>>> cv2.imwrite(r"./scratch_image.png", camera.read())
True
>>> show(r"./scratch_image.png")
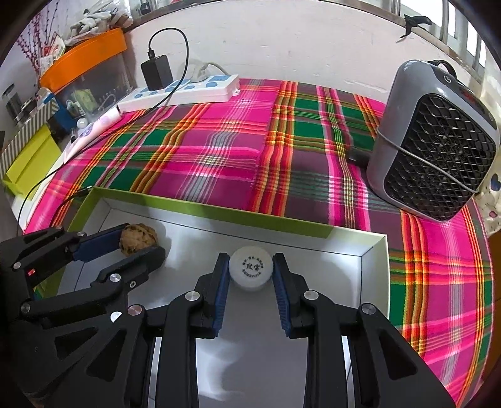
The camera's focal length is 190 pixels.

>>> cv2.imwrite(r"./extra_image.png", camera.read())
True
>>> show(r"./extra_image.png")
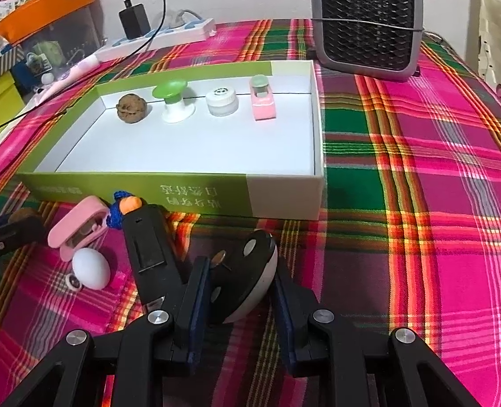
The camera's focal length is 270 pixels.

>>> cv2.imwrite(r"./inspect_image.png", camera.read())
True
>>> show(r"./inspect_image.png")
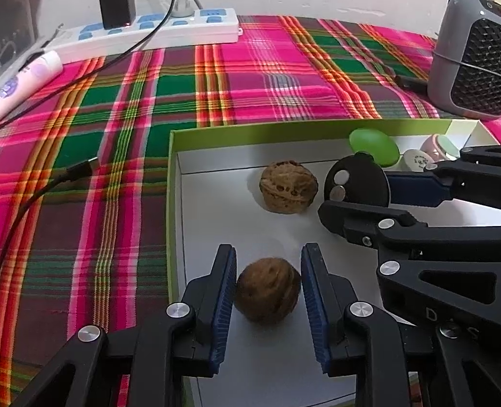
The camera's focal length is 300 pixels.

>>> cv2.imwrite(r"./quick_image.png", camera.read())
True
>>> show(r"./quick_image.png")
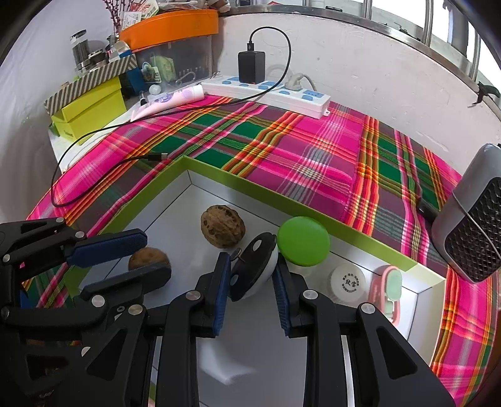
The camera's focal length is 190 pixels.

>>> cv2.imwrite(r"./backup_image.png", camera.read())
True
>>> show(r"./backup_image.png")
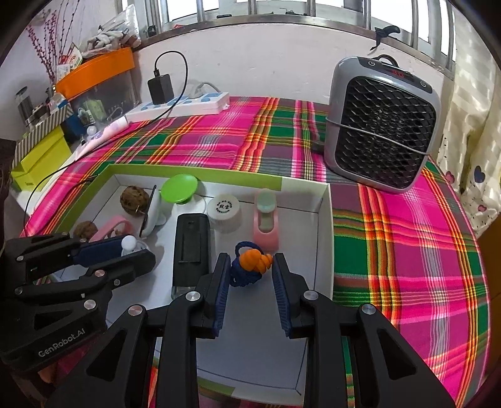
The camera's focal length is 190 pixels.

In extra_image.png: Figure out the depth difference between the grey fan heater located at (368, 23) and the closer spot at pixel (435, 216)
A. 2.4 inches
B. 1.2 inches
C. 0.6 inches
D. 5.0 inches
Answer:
A.
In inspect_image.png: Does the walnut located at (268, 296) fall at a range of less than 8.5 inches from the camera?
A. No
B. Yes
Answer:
B.
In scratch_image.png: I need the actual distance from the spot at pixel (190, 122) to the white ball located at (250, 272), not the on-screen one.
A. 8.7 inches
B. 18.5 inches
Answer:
A.
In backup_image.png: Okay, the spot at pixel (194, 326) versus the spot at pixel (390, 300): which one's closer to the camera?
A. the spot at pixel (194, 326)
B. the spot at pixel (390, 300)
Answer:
A.
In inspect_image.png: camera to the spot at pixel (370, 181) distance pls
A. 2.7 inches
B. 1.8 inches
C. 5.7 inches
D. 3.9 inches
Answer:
C.
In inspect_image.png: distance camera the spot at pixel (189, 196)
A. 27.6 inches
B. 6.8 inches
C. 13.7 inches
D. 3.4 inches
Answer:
B.
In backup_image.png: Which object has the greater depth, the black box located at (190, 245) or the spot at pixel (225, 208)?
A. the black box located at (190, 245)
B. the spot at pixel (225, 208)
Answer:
B.
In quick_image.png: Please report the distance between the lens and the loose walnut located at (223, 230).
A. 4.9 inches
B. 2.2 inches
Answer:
A.
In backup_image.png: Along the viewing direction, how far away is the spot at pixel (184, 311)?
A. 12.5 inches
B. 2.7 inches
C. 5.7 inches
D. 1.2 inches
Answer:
B.
